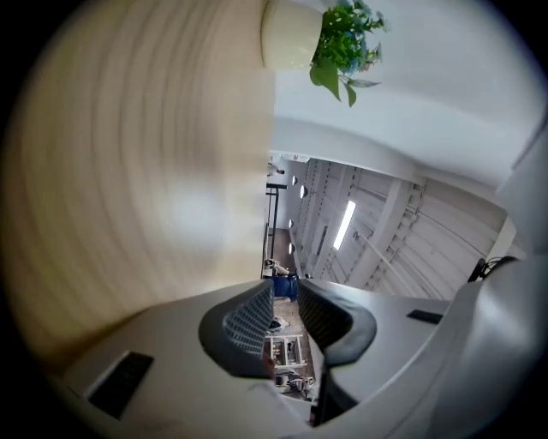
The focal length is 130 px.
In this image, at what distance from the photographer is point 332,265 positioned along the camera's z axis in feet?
12.775

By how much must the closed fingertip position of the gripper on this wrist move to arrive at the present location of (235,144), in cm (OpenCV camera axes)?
(-5.4, -12.3, 0.3)

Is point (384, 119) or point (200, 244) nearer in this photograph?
point (200, 244)

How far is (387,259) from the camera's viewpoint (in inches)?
76.84

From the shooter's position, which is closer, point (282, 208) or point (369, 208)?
point (369, 208)

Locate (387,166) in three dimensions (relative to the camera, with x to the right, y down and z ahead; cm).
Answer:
(114.5, -53.5, 113.2)

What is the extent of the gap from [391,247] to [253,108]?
276.5 centimetres

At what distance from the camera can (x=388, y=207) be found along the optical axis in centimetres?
173.6

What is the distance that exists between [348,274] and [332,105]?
3604 millimetres

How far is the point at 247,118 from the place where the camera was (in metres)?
0.136

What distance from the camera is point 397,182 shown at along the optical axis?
153.1 centimetres

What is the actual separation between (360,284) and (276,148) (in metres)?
3.095

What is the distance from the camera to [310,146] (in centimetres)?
105.3

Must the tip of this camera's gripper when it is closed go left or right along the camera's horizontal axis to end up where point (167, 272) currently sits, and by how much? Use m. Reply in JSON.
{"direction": "left", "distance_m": 0.057}

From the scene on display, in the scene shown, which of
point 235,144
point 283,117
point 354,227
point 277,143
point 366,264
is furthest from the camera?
point 354,227

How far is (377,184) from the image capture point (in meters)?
2.321

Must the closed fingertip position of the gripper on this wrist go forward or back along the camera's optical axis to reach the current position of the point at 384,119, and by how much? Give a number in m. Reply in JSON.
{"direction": "forward", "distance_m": 0.363}

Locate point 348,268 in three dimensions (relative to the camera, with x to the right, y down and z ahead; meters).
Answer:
(1.737, 1.405, 3.034)

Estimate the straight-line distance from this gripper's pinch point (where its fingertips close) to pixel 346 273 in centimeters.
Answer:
377.6

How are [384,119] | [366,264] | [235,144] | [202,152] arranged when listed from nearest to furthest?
[202,152], [235,144], [384,119], [366,264]

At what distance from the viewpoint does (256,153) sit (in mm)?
245

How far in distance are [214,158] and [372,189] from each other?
10.447 feet

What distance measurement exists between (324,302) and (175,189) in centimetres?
9.8

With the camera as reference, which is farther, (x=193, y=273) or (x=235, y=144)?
(x=235, y=144)

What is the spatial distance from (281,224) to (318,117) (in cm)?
441.2

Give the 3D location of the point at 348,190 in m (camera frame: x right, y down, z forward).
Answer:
(1.860, -0.699, 3.368)

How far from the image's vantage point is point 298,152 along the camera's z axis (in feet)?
3.548
